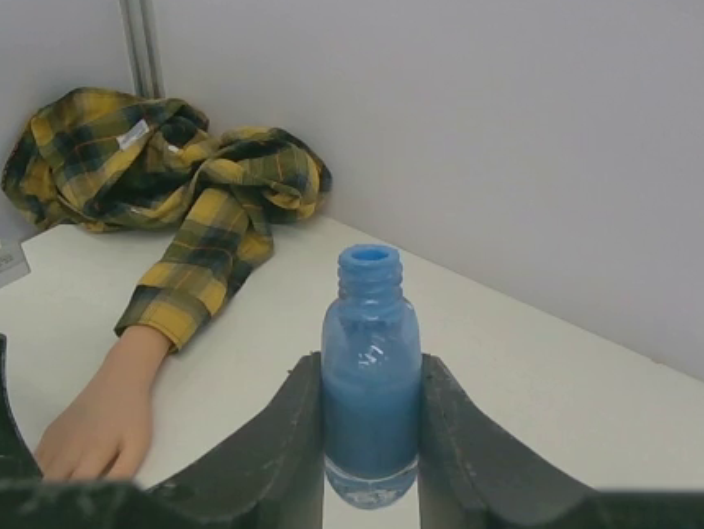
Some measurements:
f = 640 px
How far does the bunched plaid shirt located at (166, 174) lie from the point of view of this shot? Roughly 818 mm.
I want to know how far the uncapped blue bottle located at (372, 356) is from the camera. I'd estimate 121 mm.
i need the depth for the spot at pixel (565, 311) Roughly 701 mm from the viewpoint.
